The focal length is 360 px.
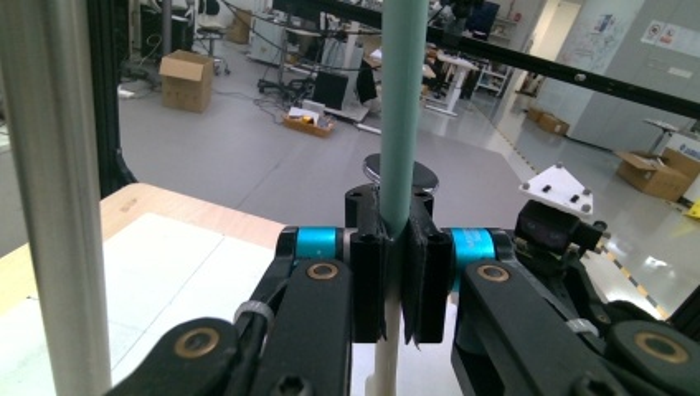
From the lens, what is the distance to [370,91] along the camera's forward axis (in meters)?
3.86

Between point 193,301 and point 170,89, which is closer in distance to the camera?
point 193,301

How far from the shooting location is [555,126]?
5.35 meters

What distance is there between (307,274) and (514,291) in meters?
0.04

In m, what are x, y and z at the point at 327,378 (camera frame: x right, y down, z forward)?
(-0.003, 0.023, 0.046)

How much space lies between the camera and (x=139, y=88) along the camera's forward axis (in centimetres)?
280.4

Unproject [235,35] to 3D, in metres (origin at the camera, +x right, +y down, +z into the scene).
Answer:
(-1.410, -1.997, 4.379)

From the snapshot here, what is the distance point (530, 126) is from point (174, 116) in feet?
16.11

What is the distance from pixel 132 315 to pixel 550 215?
0.43 metres

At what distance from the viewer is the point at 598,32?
5.15 m

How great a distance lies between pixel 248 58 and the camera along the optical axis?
4.55m

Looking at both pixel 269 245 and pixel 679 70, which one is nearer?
pixel 269 245

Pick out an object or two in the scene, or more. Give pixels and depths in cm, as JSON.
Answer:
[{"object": "green handle", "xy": [403, 106], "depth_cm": 7.4}]

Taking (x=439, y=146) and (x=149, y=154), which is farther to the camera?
(x=439, y=146)

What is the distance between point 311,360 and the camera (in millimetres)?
49

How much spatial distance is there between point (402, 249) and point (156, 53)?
3735 mm

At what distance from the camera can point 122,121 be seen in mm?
2237

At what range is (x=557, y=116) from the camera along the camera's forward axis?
554.8 cm
